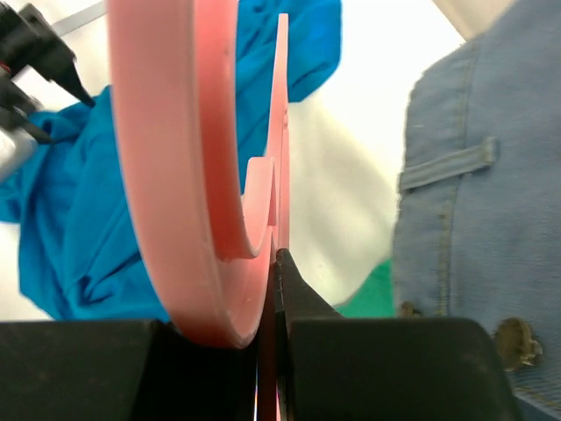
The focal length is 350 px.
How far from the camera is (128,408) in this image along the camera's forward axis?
1.16 inches

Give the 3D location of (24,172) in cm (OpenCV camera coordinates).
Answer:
(-25.4, -4.0, 33.7)

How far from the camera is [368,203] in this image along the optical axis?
0.437 m

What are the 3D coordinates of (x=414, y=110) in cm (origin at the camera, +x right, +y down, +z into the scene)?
(7.0, -5.4, 18.2)

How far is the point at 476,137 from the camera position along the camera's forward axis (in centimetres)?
14.2

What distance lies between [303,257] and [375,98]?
23.8 centimetres

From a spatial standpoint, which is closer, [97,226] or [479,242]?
[479,242]

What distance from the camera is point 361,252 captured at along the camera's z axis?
0.424 meters

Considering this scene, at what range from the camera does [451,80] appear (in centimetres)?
16.1

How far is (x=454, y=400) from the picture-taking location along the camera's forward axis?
3.0 centimetres

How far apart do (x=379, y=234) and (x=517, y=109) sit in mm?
313

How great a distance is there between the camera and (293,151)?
434mm

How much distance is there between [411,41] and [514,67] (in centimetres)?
42.2

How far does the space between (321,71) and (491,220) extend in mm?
360

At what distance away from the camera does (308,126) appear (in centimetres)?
44.4

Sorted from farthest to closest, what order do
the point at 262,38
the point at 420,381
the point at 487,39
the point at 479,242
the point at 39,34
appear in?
the point at 262,38 > the point at 39,34 > the point at 487,39 > the point at 479,242 > the point at 420,381

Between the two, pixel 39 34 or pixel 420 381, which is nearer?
pixel 420 381

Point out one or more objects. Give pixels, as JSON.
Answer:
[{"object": "thin pink plastic hanger", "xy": [161, 158]}]
